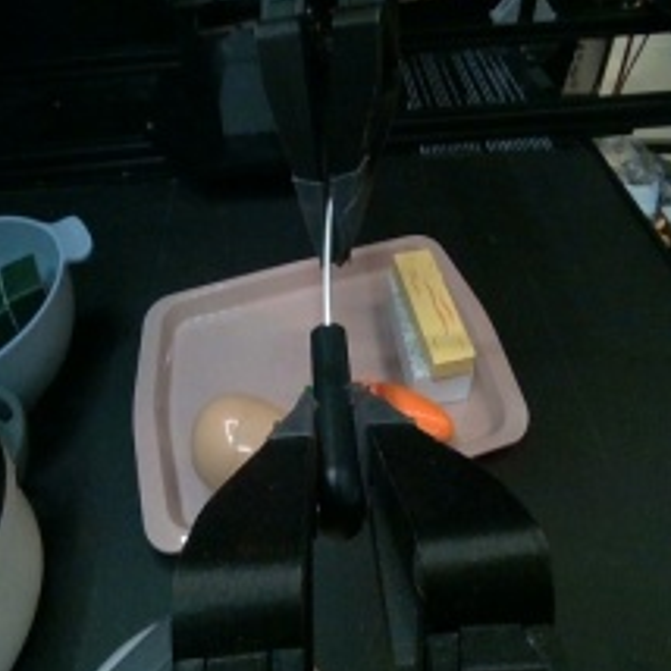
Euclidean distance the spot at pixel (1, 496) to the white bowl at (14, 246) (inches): 8
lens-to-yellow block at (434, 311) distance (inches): 14
